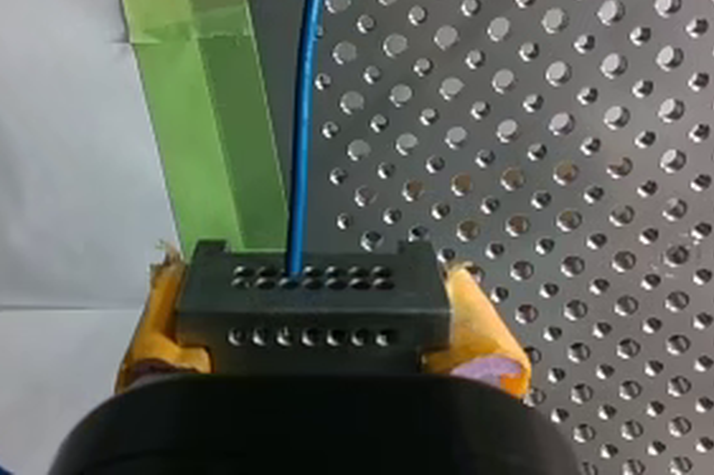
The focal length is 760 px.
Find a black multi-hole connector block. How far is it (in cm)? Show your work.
Pixel: (351, 316)
Edge pixels: (176, 307), (448, 307)
Apparent size = 448 - 176 = 272 px
Actual size ~ 4.0 cm
Depth = focal length * actual size / apparent size = 760 * 4.0 / 272 = 11.2 cm
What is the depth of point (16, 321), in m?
0.37
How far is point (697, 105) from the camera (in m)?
0.29
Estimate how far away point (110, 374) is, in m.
0.37
